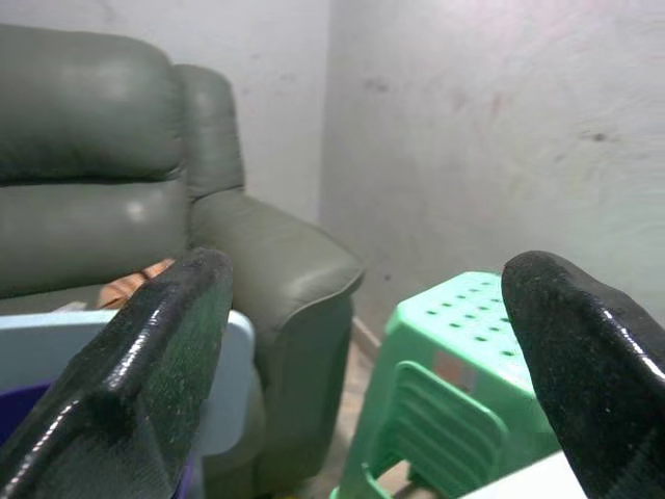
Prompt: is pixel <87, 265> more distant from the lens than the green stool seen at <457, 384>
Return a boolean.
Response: true

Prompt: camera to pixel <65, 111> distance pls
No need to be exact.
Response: Roughly 91 centimeters.

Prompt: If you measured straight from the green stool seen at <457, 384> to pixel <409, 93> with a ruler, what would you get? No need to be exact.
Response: They're about 75 centimeters apart.

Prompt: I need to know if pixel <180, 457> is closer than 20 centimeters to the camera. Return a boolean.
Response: true

